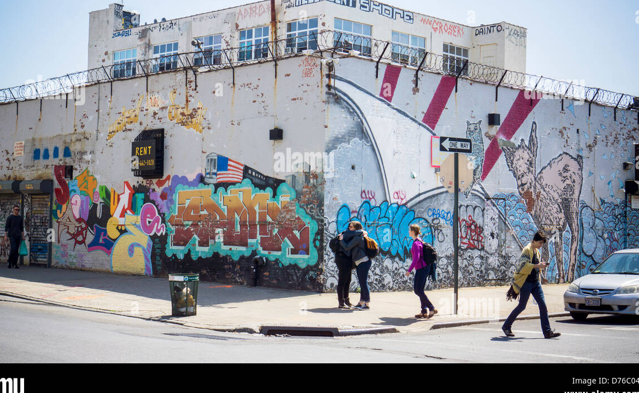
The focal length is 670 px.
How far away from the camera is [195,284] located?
41.5 ft

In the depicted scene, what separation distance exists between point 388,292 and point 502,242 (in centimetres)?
507

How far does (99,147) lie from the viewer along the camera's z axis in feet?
70.6

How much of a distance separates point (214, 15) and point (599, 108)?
25.1 metres

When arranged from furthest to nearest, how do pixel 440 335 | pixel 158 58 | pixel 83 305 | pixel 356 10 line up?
pixel 356 10, pixel 158 58, pixel 83 305, pixel 440 335

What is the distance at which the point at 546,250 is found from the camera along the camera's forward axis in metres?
22.0

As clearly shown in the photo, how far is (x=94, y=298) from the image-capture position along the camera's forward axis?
1484 cm

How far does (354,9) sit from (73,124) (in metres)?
19.5

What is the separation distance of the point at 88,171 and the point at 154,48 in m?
24.2

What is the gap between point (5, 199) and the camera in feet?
79.2

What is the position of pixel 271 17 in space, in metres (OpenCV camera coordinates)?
(-2.79, -10.28, 38.24)

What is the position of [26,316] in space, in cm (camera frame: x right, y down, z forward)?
(-498, 204, 1125)

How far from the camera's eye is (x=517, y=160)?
20889 millimetres

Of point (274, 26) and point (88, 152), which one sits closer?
point (88, 152)

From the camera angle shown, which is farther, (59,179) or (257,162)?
(59,179)

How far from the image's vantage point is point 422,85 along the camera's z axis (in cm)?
1851

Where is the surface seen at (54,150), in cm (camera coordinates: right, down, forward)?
(-914, -158, 2285)

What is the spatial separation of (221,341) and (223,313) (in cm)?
331

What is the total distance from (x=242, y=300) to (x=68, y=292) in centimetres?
434

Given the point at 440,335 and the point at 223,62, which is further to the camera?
the point at 223,62

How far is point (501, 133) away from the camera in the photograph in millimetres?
20460

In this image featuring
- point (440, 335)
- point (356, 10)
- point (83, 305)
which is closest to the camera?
point (440, 335)

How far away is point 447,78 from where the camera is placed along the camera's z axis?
19.1 meters
